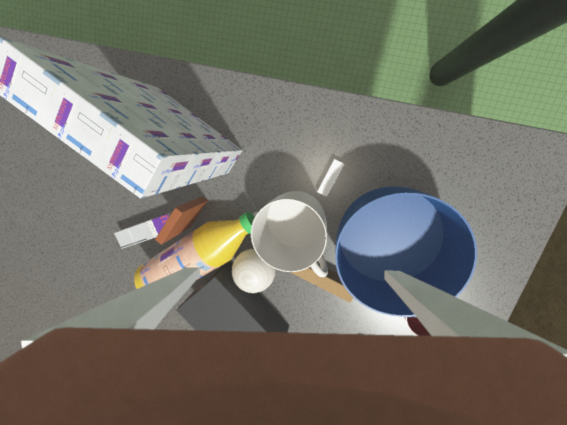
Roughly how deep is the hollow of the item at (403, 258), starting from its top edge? 8.0 cm.
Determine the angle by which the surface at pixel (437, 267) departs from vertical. 6 degrees.
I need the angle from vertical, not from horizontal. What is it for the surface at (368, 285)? 5 degrees.
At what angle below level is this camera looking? 73 degrees.
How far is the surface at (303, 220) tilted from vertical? 90 degrees.
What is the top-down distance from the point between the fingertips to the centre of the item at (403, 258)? 12.7 cm.
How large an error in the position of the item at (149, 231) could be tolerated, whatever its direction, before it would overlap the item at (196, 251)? 1.8 cm.
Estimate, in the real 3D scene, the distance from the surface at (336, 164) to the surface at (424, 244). 17.6 cm.
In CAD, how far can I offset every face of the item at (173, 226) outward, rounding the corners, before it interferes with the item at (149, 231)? 0.5 cm.
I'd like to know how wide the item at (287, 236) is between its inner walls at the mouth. 9.4 cm.
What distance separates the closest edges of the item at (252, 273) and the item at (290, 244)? 1.7 cm.
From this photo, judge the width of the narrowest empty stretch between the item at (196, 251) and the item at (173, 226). 0.8 cm.
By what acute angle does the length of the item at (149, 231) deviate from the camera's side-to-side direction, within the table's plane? 20 degrees.
